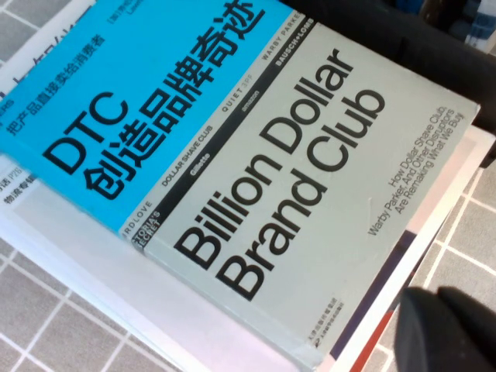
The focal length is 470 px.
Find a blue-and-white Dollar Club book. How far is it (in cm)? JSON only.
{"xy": [260, 154], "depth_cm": 26.6}
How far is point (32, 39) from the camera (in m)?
0.33
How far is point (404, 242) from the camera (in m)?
0.27
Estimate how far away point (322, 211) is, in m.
0.25
